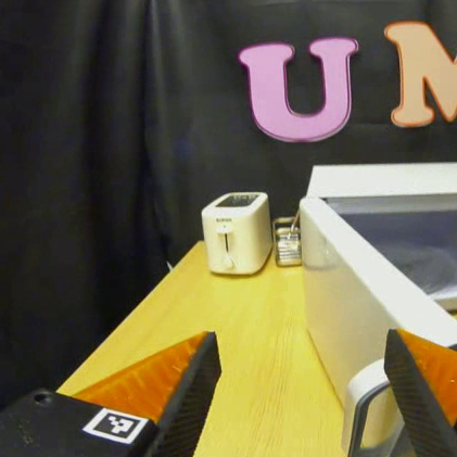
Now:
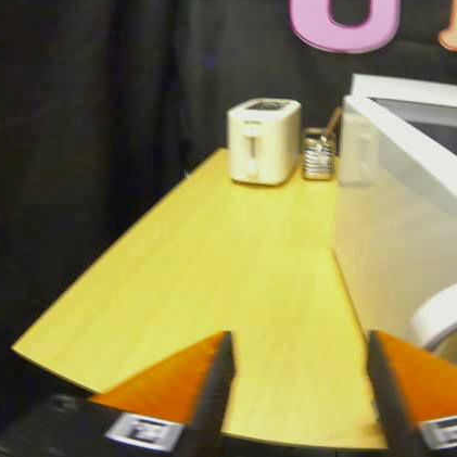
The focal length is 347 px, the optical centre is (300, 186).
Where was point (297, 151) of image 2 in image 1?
[269, 240]
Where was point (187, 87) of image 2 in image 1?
[161, 182]
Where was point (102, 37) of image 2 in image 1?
[79, 139]
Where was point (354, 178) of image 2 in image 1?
[319, 263]
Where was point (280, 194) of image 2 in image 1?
[257, 282]
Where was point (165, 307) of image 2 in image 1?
hidden
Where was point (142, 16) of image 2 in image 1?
[114, 115]
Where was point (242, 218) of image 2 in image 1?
[224, 306]
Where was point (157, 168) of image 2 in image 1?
[141, 259]
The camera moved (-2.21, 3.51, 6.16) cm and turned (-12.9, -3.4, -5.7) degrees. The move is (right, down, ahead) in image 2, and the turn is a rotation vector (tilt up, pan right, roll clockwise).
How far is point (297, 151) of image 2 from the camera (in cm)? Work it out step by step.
Match in image 1: (269, 240)
Lens distortion: too large to triangulate
Depth by eye ≈ 74.9 cm
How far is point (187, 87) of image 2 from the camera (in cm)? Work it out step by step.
Match in image 1: (161, 182)
Lens distortion: too large to triangulate
Depth by eye ≈ 83.7 cm
